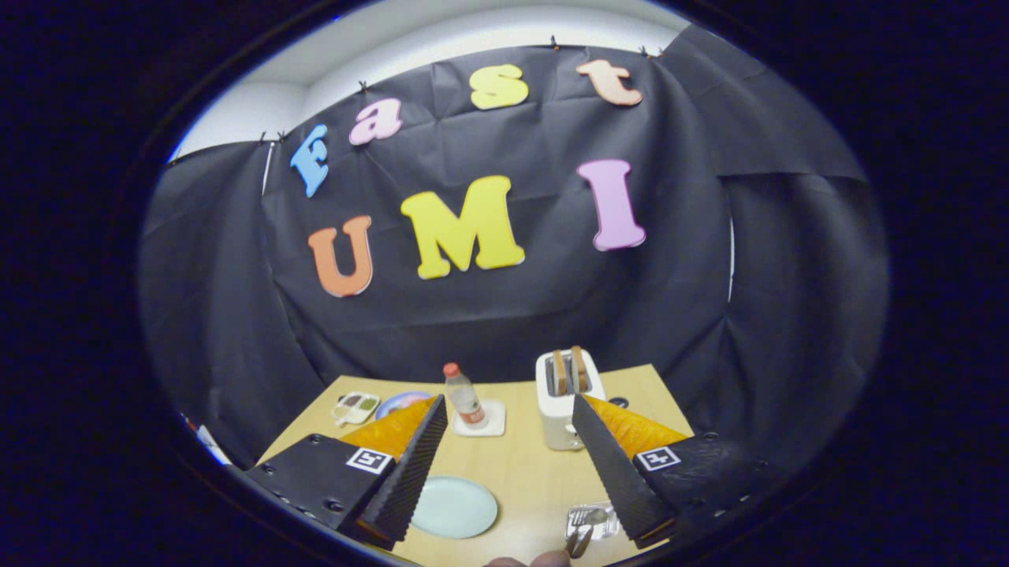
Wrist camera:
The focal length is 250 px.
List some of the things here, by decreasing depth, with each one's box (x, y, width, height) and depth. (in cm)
orange letter: [308, 216, 64, 81], 80.6 cm
yellow letter: [401, 176, 123, 104], 70.9 cm
pink letter: [577, 160, 69, 91], 62.6 cm
white paint palette: [332, 391, 48, 35], 58.8 cm
white square coaster: [451, 399, 55, 37], 58.5 cm
plastic bottle: [443, 362, 45, 67], 48.1 cm
white toaster: [535, 346, 71, 104], 43.5 cm

